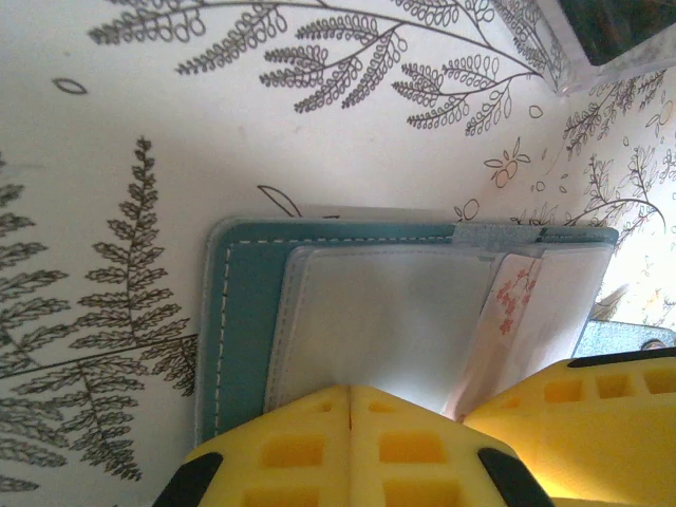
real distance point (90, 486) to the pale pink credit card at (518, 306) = 4.7 inches.
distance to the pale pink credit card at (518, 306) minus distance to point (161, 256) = 2.6 inches.
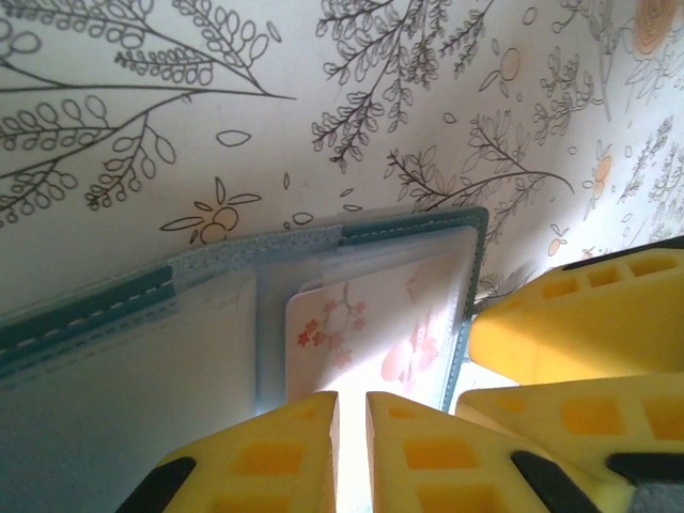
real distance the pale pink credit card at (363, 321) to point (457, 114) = 2.4 inches.
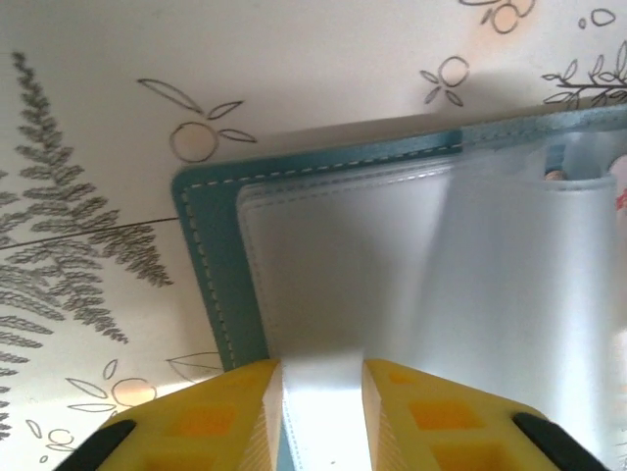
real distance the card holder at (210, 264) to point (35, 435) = 2.7 inches.
